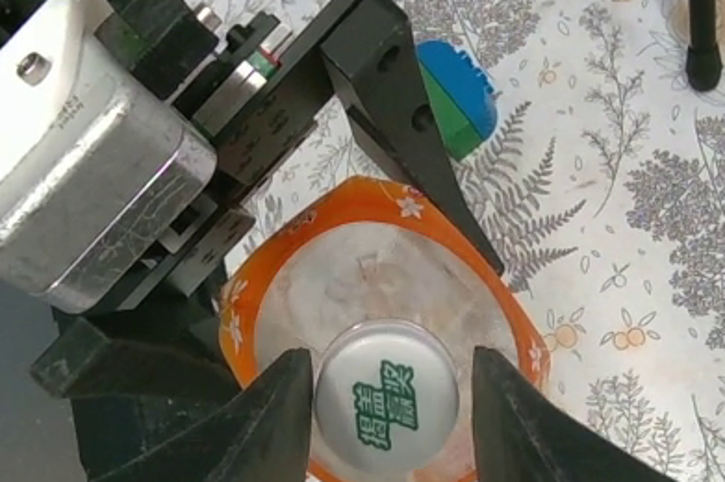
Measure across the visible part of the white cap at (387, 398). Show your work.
Actual size: about 3.2 cm
Edges: (387, 319), (387, 473)
Size in pixels = 473 - 319 = 154 px
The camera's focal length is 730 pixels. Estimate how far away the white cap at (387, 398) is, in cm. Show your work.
Depth = focal length * actual size / size in pixels = 730 * 3.2 / 154 = 15.2 cm
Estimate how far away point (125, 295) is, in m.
0.21
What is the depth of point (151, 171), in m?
0.13
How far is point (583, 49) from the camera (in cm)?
43.3
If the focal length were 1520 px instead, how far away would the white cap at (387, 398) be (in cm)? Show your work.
Depth = focal length * actual size / size in pixels = 1520 * 3.2 / 154 = 31.6 cm
